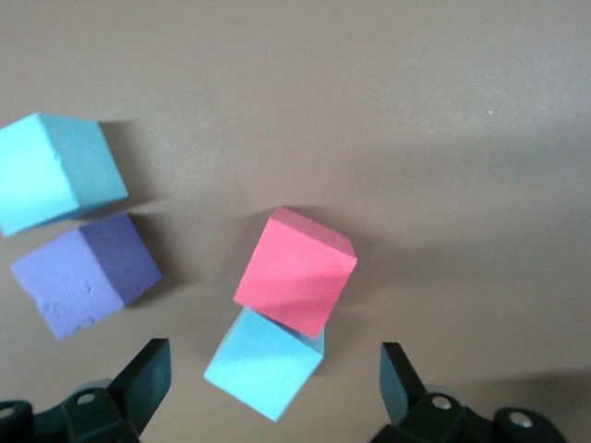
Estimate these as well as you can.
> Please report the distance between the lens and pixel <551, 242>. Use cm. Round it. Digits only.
27
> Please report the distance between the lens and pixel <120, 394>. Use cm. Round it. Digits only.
11
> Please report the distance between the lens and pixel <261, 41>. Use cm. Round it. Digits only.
25
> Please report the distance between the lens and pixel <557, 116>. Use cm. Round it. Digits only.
25
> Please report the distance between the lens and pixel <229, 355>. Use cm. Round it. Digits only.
24
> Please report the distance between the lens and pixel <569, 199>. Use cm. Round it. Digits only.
26
